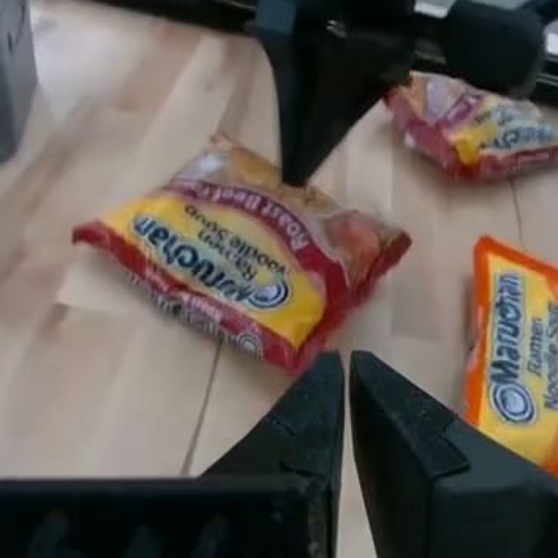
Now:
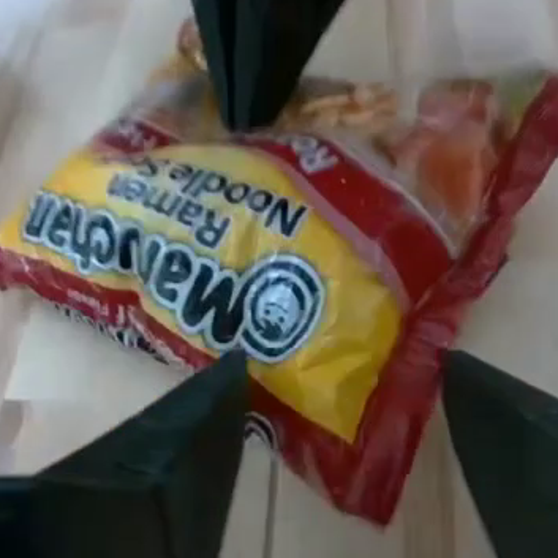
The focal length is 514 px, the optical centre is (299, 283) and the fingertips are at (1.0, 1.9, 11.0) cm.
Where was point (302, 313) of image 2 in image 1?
[279, 295]
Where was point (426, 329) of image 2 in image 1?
[332, 315]
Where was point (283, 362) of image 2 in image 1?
[267, 312]
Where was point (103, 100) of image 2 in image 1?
[139, 160]
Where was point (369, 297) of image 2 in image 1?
[312, 296]
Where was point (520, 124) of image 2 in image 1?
[389, 245]
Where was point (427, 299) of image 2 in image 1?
[335, 303]
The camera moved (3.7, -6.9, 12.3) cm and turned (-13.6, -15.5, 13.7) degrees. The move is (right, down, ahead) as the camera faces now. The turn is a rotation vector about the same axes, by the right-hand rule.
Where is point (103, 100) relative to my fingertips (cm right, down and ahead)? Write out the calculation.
In image 1: (139, 160)
Lens distortion: small
Corrected for the turn = (139, 160) rotated by (13.6, 15.5, -13.7) degrees = (236, 60)
Parallax in x = 236 - 103 = 133 px
Pixels from centre = 236 - 299 = -63 px
Depth = (focal length × move right - pixels from centre × move ahead) / parallax = (514 × 3.7 - (-63) × 12.3) / 133 = (1901.8 - (-774.9)) / 133 = 2676.7 / 133 = 20.1 cm
Right of the camera = (x - centre x) × depth / focal length = (103 - 299) × 20.1 / 514 = -7.7 cm
Down from the camera = (y - centre y) × depth / focal length = (100 - 283) × 20.1 / 514 = -7.2 cm
From the fingertips = (right, down, depth) - fingertips = (-7.7, -7.2, 20.1) - (1.0, 1.9, 11.0) = (-8.7, -9.1, 9.1) cm
Between the fingers? no
